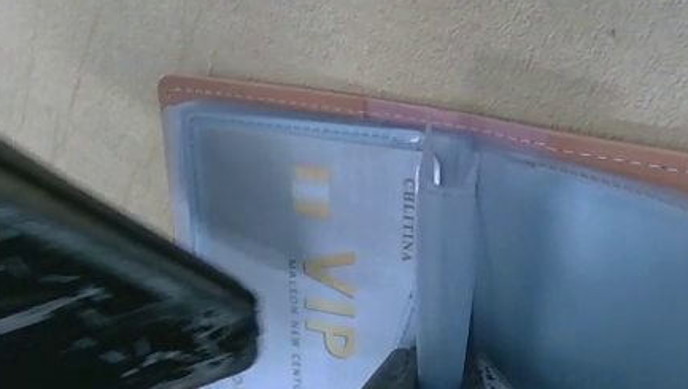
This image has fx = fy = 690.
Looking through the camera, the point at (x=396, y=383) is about 114 millimetres away.
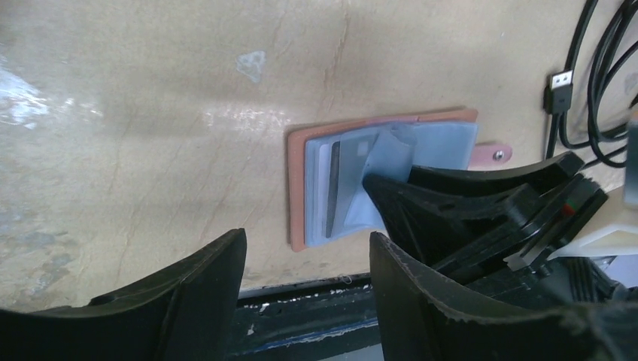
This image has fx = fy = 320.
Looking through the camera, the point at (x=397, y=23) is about 201 millimetres away.
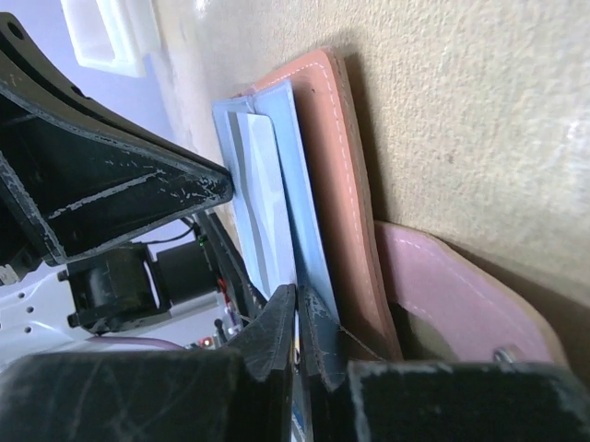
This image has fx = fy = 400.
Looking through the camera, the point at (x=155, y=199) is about 186 millimetres away.
